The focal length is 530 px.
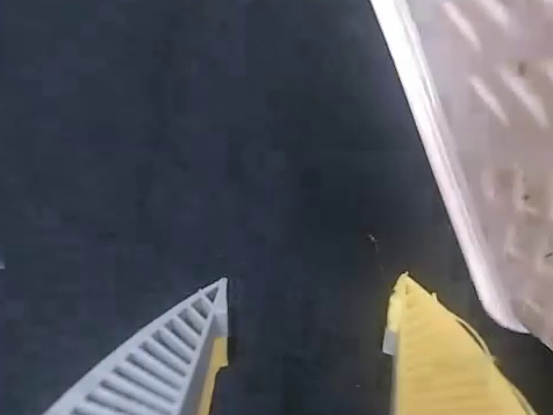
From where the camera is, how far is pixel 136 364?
0.330ft

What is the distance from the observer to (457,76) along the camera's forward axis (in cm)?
14.8

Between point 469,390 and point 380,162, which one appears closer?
point 469,390

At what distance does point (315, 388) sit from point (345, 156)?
7.4cm

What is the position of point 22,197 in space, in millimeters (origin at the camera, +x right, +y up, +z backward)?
(-74, 3, -157)

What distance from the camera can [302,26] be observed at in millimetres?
148

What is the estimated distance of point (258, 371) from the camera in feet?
0.554

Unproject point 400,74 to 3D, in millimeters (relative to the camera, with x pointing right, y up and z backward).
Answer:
(35, 38, -151)

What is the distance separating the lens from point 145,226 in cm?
16.0

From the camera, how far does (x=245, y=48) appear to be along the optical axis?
0.490 feet

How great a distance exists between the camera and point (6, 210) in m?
0.157

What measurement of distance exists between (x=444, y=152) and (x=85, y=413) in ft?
0.383

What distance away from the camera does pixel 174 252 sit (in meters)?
0.161

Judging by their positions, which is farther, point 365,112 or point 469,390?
point 365,112

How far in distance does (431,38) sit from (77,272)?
12.4 cm

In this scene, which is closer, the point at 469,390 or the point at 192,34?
the point at 469,390

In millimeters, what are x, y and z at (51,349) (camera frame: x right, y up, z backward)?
(-70, -44, -166)

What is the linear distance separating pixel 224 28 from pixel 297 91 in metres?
0.026

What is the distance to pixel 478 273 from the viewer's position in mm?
163

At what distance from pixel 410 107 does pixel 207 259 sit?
76 millimetres

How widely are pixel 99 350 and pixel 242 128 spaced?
8.3 centimetres
